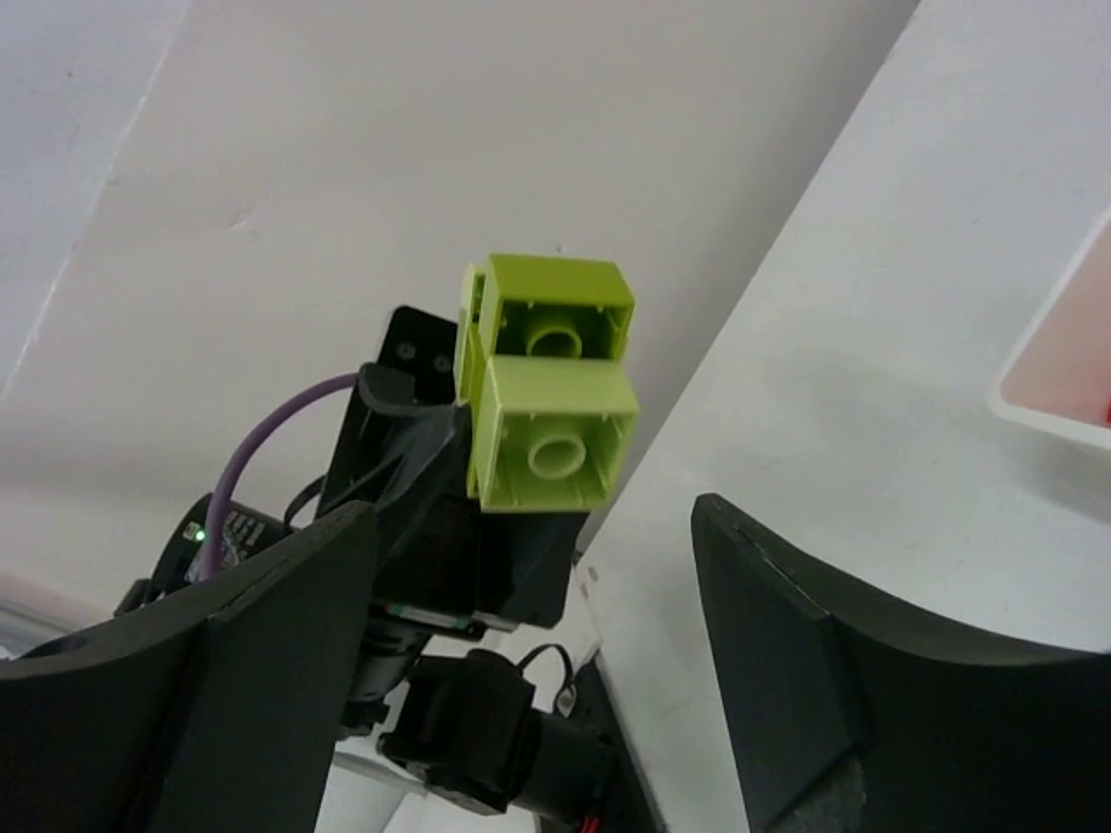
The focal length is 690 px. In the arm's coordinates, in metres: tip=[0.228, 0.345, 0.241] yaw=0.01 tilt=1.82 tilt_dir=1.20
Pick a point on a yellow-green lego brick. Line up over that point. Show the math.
Yellow-green lego brick: pixel (558, 417)
Spot straight below the gripper: right of the picture
Error right in the picture: about 0.018 m (measured parallel to the ground, though from here the point appears left of the landing spot)
Error up in the picture: about 0.008 m
Picture right, in the arm's axes = (cos(yaw), sin(yaw)) = (cos(0.01), sin(0.01)) = (1.000, 0.010)
Picture up, in the arm's axes = (-sin(yaw), cos(yaw)) = (-0.010, 1.000)
Move = error right * picture right + error up * picture up = 0.018 * (1.000, 0.010) + 0.008 * (-0.010, 1.000) = (0.018, 0.008) m
Target = tip + move = (0.228, 0.345) + (0.018, 0.008) = (0.246, 0.353) m
Distance to move = sqrt(0.018^2 + 0.008^2) = 0.01970 m
Lined up before the move (within 0.02 m)? 0.01970 < 0.02, so yes
